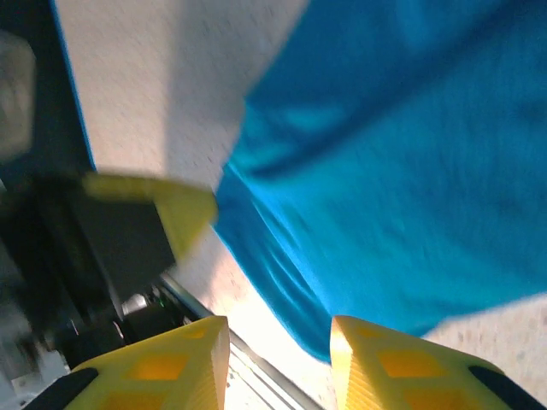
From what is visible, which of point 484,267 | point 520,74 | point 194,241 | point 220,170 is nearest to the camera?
point 520,74

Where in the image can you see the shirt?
(402, 154)

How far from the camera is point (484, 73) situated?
0.394ft

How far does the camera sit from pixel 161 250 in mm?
153

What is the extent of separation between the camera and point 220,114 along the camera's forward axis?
0.268 meters

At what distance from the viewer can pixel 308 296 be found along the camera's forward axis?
0.220 metres

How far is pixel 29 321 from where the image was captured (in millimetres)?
121

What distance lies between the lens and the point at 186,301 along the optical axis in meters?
0.448

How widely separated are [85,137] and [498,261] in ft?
2.090

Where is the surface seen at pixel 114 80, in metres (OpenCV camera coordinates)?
(-0.197, -0.157, 0.409)

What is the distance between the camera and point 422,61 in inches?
5.31

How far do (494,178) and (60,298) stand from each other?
0.184 meters

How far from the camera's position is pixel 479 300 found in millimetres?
145

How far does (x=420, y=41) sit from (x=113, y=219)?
14.6 centimetres

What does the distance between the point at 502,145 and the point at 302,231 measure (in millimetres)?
109

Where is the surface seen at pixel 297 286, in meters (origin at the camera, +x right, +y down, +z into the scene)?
(0.015, 0.053, 0.225)

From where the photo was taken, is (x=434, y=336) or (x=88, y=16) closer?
(x=434, y=336)

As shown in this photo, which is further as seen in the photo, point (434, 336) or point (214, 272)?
point (214, 272)
